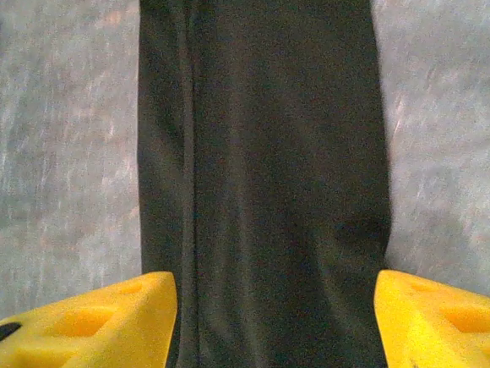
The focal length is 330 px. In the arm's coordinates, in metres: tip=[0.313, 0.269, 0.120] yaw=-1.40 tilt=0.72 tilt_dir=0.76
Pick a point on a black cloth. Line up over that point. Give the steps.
Black cloth: pixel (265, 206)
Going straight down, the gripper lands at: (354, 245)
Gap right in the picture: about -0.054 m
Gap up in the picture: about 0.021 m
Picture right, in the arm's axes = (cos(yaw), sin(yaw)) = (cos(-1.40), sin(-1.40)) = (0.170, -0.985)
Picture up, in the arm's axes = (-sin(yaw), cos(yaw)) = (0.985, 0.170)
Move = gap right * picture right + gap up * picture up = -0.054 * (0.170, -0.985) + 0.021 * (0.985, 0.170) = (0.012, 0.057) m
New position = tip + move = (0.313, 0.269) + (0.012, 0.057) = (0.325, 0.326) m
Distance to move = sqrt(0.012^2 + 0.057^2) = 0.058 m
Lined up before the move (within 0.02 m)? 0.058 >= 0.02, so no
